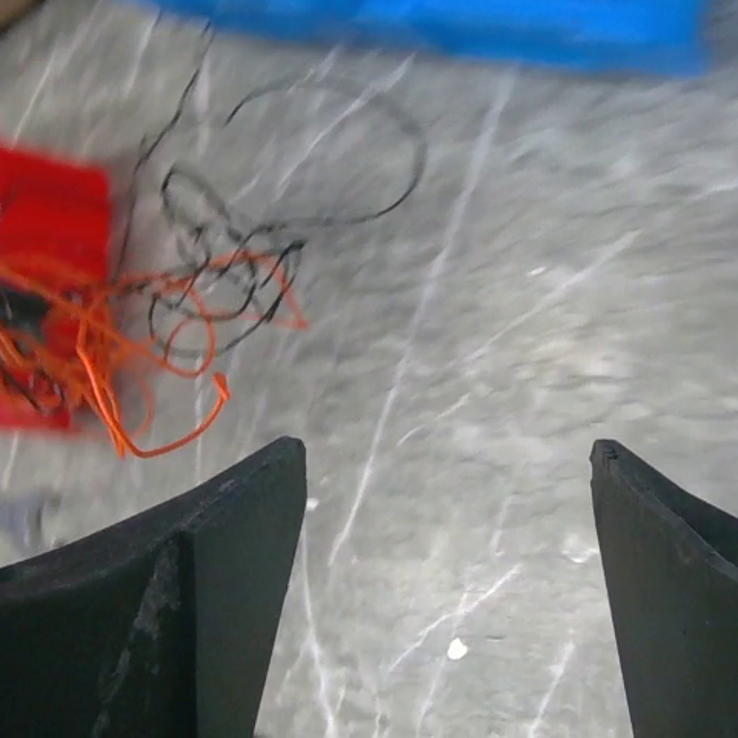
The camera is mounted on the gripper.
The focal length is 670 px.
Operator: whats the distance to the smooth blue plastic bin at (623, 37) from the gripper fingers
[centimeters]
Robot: Close to 16.7 cm.
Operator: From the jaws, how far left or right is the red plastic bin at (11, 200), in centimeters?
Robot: Approximately 25.3 cm left.
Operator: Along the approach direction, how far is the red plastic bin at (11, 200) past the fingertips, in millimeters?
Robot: Around 227 mm forward.
